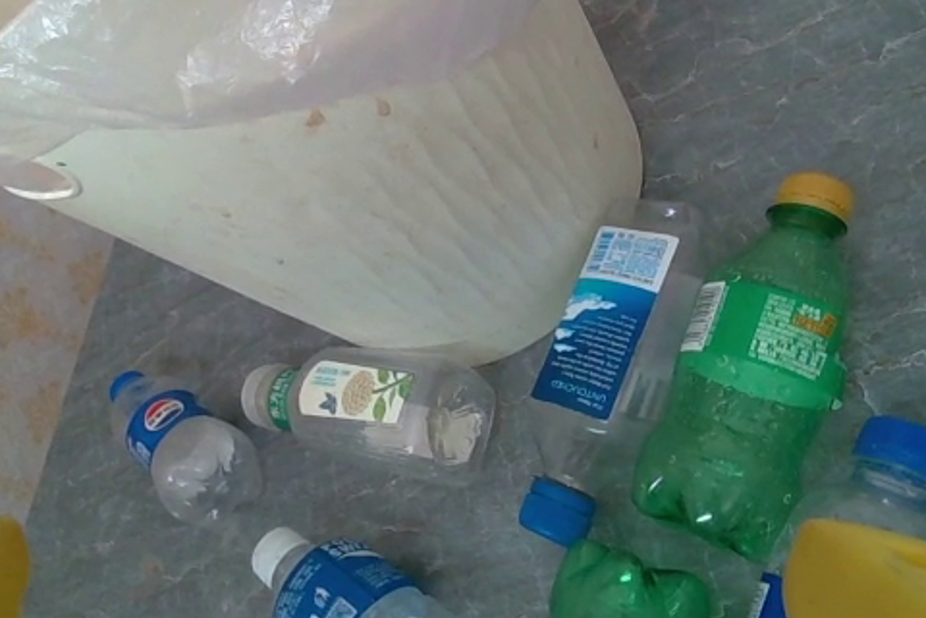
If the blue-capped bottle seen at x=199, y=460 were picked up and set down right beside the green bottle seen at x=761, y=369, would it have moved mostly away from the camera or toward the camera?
toward the camera
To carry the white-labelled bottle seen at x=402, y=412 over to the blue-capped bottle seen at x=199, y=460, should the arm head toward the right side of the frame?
no
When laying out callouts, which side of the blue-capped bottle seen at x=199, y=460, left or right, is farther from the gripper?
left
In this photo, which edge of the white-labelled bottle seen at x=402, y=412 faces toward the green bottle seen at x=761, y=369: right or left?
right
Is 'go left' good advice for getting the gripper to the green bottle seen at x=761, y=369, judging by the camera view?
no
